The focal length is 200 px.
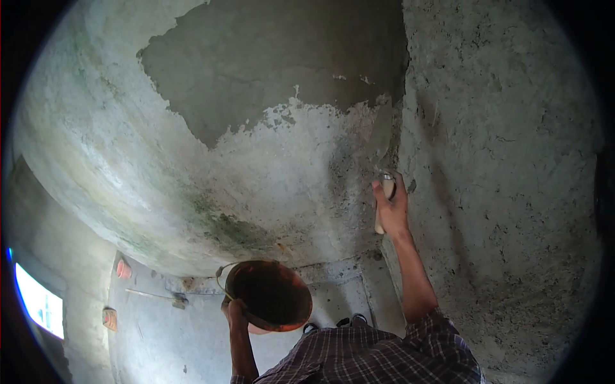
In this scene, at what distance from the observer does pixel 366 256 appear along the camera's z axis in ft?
4.227

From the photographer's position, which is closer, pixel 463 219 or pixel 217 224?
pixel 463 219

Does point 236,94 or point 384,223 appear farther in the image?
point 236,94

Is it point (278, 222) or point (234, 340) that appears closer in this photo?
point (234, 340)

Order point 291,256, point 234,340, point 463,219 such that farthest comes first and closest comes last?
point 291,256 → point 234,340 → point 463,219

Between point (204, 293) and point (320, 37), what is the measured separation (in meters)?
1.838

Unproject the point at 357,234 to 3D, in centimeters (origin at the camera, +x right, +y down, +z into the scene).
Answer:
(27.5, 21.3, 105.3)

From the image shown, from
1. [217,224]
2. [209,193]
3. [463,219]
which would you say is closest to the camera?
[463,219]

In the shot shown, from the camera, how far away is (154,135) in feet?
1.437

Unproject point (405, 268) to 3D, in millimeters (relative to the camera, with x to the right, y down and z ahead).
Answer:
(201, 150, 351)

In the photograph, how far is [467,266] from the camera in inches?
13.40

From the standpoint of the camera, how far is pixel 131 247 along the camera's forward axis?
3.098 ft

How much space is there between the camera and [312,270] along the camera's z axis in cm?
134.6

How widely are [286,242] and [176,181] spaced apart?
63.8 centimetres

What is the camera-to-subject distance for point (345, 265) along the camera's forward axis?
1.303 m

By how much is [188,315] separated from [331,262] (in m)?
1.433

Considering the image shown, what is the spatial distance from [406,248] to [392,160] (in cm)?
38.7

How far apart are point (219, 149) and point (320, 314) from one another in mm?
1230

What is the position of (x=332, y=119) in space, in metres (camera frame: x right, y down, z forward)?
(0.068, -0.205, 0.501)

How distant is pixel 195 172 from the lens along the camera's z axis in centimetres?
57.6

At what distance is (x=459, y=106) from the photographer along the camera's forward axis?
0.257m

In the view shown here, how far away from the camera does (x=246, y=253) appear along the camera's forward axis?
109.7cm

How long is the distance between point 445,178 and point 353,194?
0.417m
